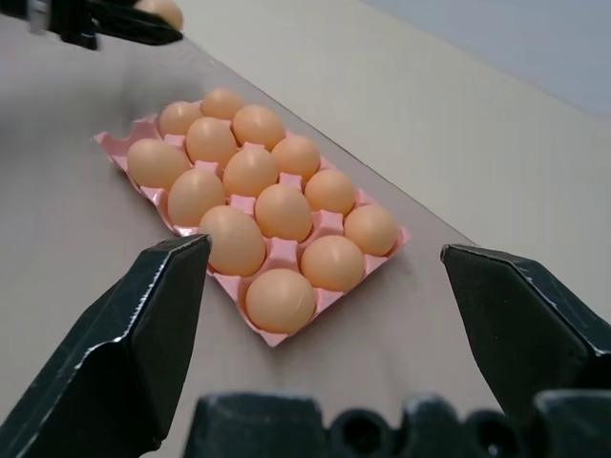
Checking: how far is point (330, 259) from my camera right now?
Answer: 24.1 cm
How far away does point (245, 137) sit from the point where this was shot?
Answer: 32.3 cm
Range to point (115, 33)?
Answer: 32.0 cm
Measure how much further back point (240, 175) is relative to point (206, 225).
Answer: 3.9 cm
